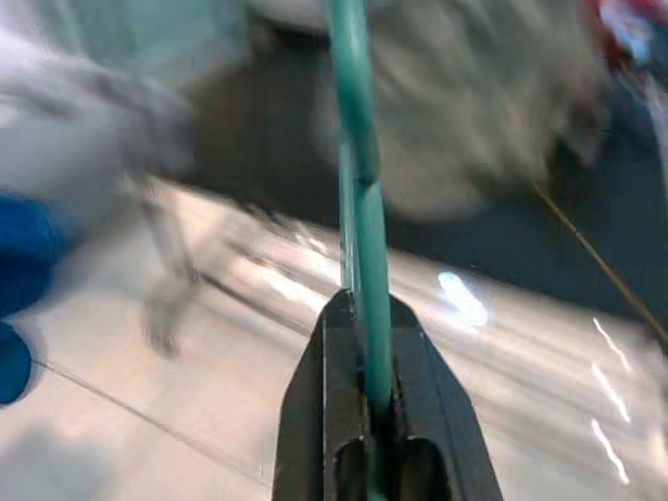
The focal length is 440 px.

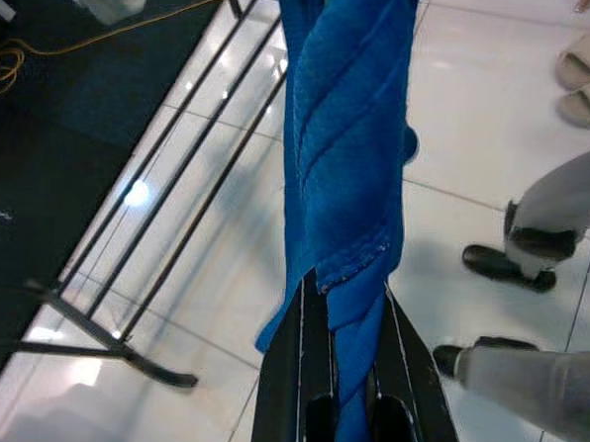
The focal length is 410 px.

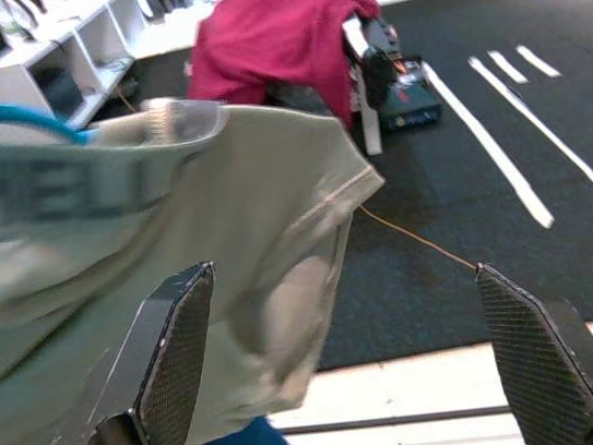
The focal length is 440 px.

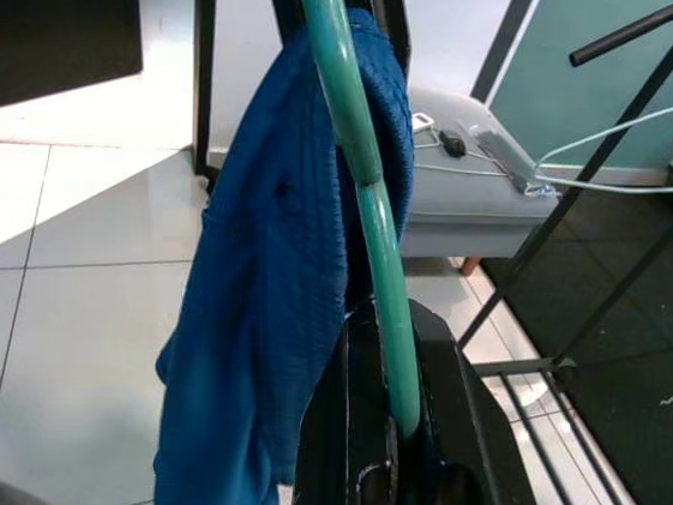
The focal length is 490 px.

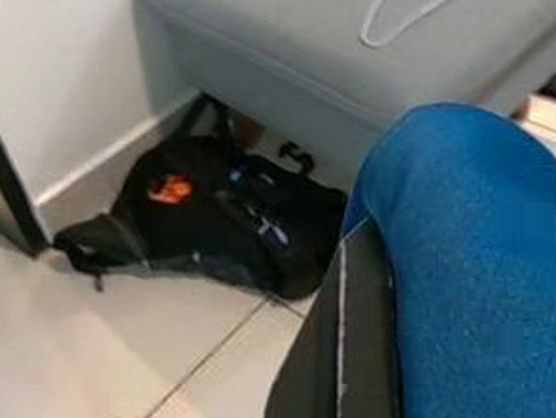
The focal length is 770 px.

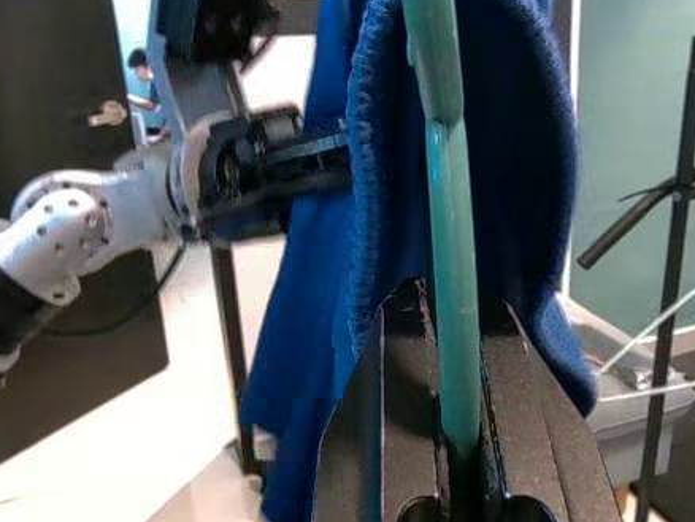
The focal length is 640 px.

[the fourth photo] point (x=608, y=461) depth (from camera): 0.96 meters
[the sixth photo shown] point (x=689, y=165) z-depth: 0.70 meters
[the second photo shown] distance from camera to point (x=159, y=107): 1.09 meters
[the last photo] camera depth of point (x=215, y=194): 0.30 meters
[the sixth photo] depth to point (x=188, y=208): 0.33 meters
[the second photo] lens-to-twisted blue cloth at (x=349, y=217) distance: 0.07 meters
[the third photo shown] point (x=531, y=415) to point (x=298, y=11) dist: 1.27 meters
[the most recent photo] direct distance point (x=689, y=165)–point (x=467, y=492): 0.75 meters
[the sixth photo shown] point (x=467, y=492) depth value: 0.07 meters
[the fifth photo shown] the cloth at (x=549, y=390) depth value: 0.06 meters
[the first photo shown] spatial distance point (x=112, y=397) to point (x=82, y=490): 0.16 meters
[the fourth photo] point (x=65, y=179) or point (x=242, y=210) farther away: point (x=65, y=179)
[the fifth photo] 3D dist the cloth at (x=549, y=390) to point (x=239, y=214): 1.04 meters
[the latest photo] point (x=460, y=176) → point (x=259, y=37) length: 0.28 meters
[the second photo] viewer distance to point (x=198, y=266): 0.93 meters
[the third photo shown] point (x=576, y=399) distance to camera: 0.07 meters
